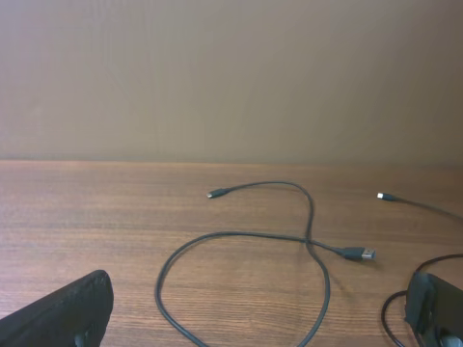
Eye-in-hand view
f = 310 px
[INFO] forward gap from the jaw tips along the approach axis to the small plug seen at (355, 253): 23 centimeters
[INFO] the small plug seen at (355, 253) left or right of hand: Right
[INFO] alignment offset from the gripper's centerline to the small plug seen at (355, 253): Right by 11 centimeters; down by 17 centimeters
